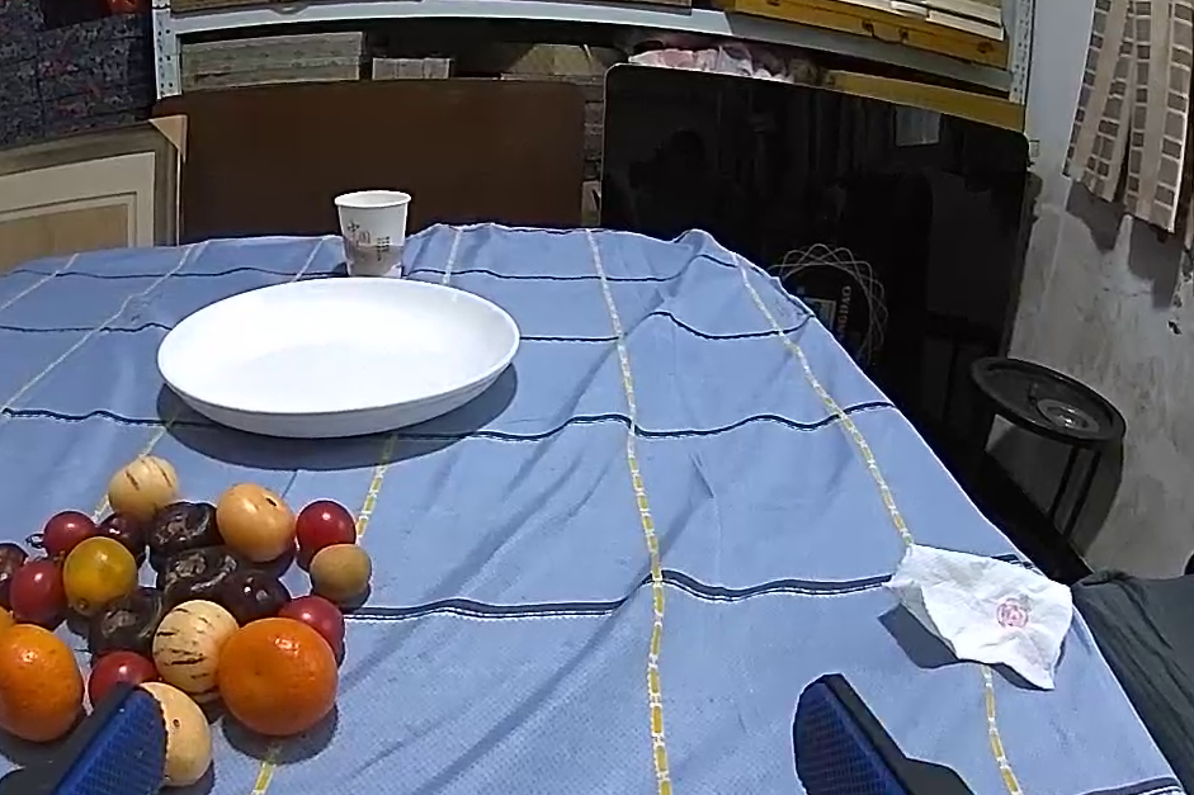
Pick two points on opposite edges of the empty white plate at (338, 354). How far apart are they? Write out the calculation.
True span ~ 25.0 cm
Edge pixels: (160, 371), (519, 344)
Span in pixels = sqrt((519 - 160)**2 + (371 - 344)**2) = 360 px
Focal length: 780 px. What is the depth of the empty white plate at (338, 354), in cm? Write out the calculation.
Distance from the camera = focal length * true span / span in pixels = 780 * 25.0 / 360 = 54.2 cm
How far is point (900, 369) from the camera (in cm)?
157.2
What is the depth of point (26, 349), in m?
0.612
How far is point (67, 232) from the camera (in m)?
1.443
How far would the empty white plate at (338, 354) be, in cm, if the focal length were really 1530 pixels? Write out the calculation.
Distance from the camera = focal length * true span / span in pixels = 1530 * 25.0 / 360 = 106.2 cm
